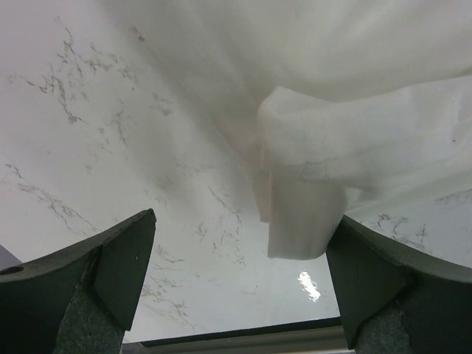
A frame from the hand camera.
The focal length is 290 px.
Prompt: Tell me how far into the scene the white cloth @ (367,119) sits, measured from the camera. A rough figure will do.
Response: ~11 cm

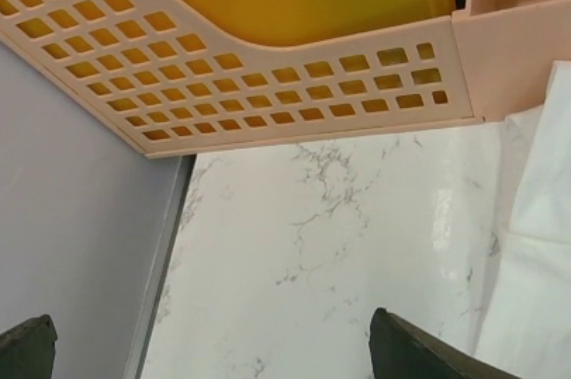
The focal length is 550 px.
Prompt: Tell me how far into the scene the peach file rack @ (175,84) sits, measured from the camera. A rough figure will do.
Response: ~35 cm

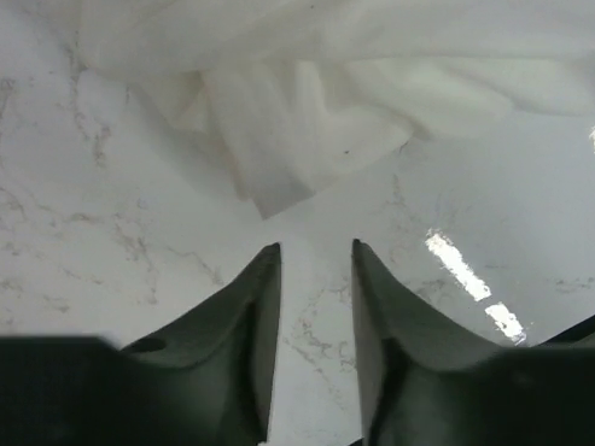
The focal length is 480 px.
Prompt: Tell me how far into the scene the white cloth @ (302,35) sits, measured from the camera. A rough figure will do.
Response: ~13 cm

